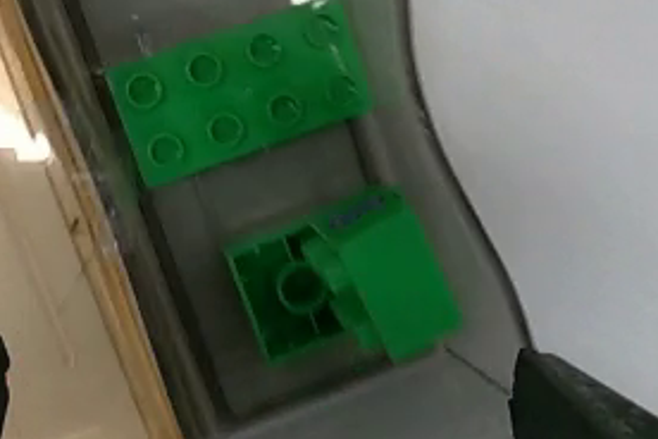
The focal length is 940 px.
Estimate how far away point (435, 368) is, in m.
0.247
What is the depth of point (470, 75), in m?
0.261
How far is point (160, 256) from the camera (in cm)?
25.3
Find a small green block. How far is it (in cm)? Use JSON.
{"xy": [213, 99], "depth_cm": 23.7}
